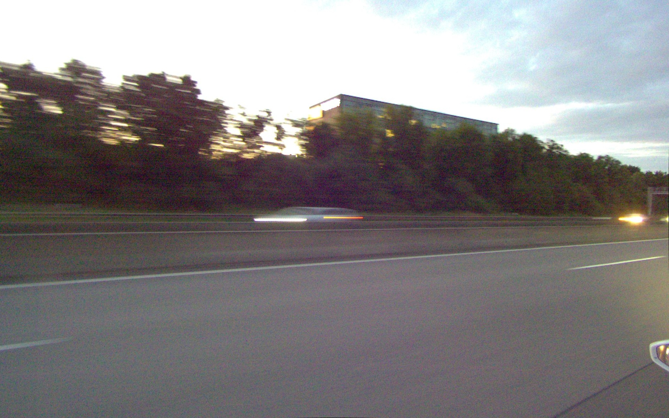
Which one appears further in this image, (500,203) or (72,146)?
(500,203)

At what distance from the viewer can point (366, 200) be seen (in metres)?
41.2

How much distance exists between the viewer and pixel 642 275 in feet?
27.5

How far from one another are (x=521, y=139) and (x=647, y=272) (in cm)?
6182

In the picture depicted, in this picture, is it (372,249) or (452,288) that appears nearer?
(452,288)

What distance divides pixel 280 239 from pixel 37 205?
26625 mm

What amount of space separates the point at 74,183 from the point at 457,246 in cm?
3109

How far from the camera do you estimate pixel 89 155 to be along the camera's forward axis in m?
29.0

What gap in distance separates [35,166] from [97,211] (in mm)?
7349

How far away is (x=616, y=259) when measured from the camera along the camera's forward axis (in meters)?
11.2

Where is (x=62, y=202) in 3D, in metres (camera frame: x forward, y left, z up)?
(26.97, 21.55, 0.72)

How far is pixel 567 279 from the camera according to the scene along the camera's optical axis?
306 inches

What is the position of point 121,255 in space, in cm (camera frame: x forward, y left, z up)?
(759, 478, -94)

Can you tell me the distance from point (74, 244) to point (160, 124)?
26.2 meters

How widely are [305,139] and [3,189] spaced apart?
28.1 m

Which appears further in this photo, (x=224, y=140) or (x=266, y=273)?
(x=224, y=140)

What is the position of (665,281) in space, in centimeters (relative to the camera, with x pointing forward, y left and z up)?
(774, -741, -151)

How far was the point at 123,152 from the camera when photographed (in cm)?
3094

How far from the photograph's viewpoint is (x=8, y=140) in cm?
2551

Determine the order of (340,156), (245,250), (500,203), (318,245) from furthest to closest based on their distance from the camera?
(500,203)
(340,156)
(318,245)
(245,250)

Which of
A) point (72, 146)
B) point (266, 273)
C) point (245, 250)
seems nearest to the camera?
point (266, 273)

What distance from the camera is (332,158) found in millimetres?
42775

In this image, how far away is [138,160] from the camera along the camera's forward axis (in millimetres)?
31466
